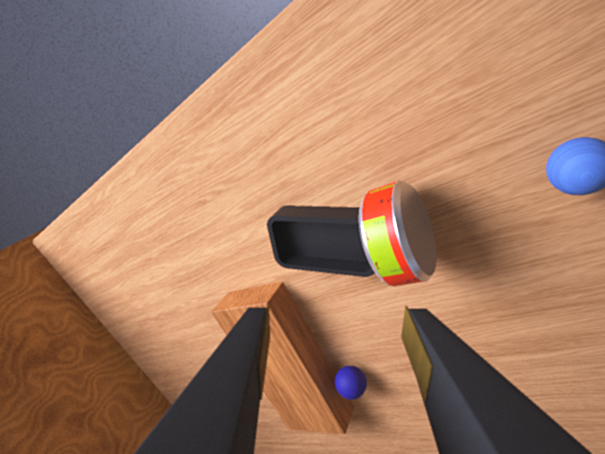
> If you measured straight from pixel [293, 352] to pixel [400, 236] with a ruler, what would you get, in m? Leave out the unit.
0.24
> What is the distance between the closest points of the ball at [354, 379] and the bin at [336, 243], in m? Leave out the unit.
0.15
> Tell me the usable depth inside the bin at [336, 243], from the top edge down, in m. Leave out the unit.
0.02
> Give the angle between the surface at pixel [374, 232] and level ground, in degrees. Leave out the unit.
33
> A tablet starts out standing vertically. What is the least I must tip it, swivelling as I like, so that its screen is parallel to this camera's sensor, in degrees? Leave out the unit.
52
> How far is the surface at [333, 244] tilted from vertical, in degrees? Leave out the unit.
90
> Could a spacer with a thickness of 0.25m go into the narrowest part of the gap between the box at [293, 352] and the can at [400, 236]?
No.
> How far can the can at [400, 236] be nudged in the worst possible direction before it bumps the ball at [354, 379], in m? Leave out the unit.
0.18
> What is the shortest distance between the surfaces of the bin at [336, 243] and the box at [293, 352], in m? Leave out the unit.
0.04
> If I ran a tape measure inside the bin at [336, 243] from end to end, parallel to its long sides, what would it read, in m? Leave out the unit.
0.10
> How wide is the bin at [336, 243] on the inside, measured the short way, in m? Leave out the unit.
0.05
